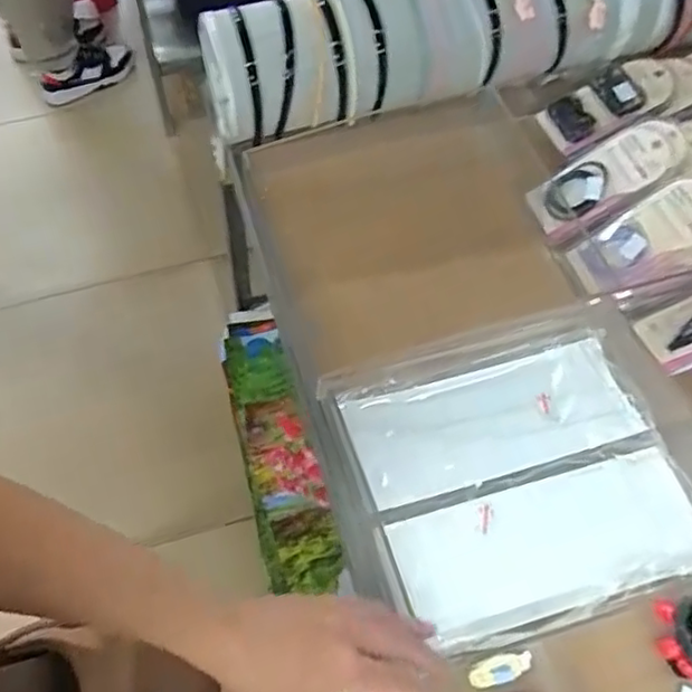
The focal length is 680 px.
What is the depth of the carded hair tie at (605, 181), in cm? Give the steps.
Edges: (538, 223), (679, 130)
Real span: about 17.6 cm
Span in the image = sqrt((679 - 538)^2 + (223 - 130)^2) = 169 px
Distance = focal length * real span / span in the image = 680 * 17.6 / 169 = 70.8 cm
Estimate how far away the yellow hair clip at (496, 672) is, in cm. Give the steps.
Edges: (467, 678), (531, 662)
Real span: about 5.0 cm
Span in the image = sqrt((531 - 467)^2 + (678 - 662)^2) = 66 px
Distance = focal length * real span / span in the image = 680 * 5.0 / 66 = 51.5 cm
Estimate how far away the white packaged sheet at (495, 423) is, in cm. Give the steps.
Edges: (356, 460), (621, 385)
Real span: about 25.1 cm
Span in the image = sqrt((621 - 356)^2 + (460 - 385)^2) = 275 px
Distance = focal length * real span / span in the image = 680 * 25.1 / 275 = 62.1 cm
